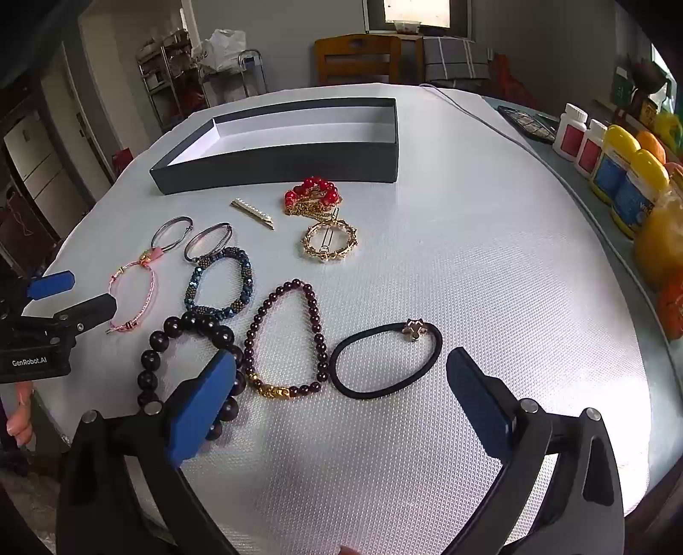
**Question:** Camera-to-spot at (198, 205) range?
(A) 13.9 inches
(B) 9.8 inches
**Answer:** B

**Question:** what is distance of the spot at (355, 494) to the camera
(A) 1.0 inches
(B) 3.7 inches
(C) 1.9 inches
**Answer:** B

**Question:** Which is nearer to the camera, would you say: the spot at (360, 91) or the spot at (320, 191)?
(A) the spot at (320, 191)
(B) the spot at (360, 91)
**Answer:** A

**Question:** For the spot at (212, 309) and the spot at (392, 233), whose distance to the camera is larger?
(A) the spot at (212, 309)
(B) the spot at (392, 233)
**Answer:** B

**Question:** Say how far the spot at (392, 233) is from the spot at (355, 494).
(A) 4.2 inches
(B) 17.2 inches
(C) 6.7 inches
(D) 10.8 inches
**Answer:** C

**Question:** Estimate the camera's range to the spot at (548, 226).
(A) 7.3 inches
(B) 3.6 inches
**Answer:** A

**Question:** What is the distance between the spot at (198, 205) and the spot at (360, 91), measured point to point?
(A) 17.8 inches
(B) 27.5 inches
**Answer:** A

